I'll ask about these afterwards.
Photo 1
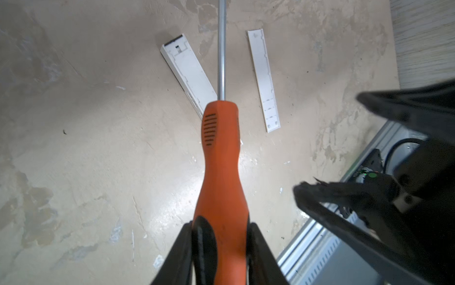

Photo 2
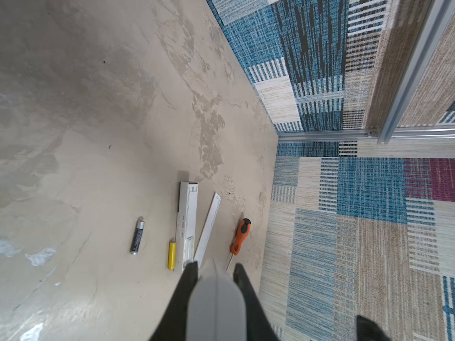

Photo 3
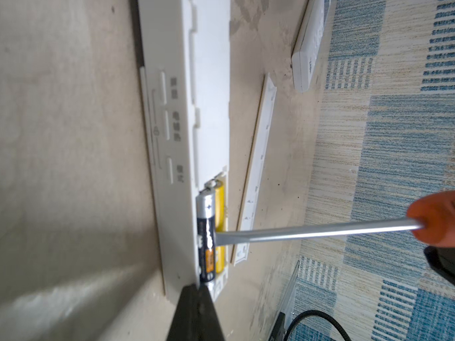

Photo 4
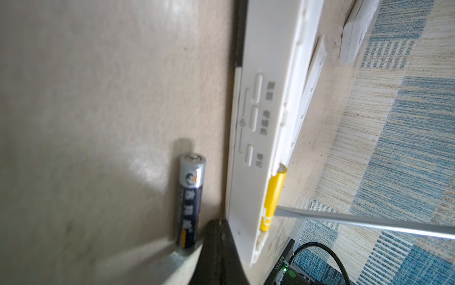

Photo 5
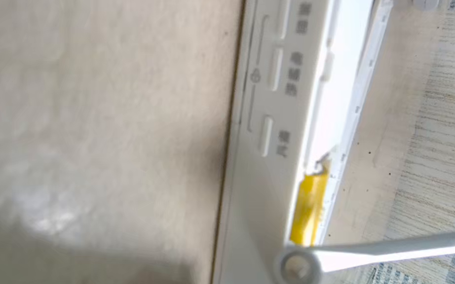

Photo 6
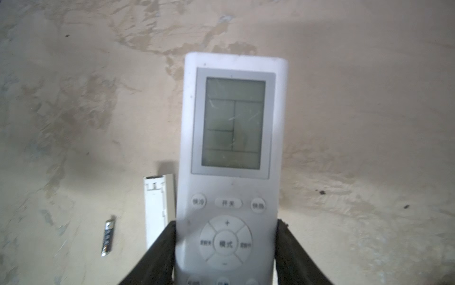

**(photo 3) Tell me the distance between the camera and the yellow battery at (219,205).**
95 mm

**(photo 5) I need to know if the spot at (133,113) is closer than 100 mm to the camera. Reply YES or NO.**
YES

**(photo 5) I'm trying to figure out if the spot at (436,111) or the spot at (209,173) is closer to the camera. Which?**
the spot at (209,173)

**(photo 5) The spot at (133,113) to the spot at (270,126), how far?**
33 mm

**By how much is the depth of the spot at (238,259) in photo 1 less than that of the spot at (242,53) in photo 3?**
76 mm

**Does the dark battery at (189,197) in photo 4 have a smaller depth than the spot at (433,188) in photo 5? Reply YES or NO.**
YES

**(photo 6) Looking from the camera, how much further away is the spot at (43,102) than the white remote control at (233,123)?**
218 mm

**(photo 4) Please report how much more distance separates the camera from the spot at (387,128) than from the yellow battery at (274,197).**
370 mm

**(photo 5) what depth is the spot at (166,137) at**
72 mm

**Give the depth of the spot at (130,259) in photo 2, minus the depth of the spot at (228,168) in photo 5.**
169 mm

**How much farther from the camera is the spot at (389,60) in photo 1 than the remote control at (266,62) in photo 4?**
408 mm

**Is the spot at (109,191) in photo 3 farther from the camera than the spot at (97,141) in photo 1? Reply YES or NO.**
NO

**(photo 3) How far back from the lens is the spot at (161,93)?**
74 mm

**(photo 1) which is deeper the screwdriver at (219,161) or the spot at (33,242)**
the spot at (33,242)

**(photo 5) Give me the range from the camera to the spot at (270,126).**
80 mm

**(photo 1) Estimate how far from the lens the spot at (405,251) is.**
97 mm

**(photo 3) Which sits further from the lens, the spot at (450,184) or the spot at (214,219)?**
the spot at (450,184)

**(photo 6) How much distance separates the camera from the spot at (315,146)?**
168 mm

